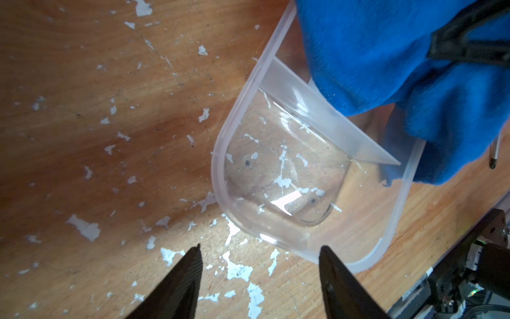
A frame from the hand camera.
The left/right gap between the gripper fingers and the divided lunch box at pixel (300, 160) measures 39mm to the right.
For the fingertips to be even with the divided lunch box at pixel (300, 160), the arm must advance 83mm.
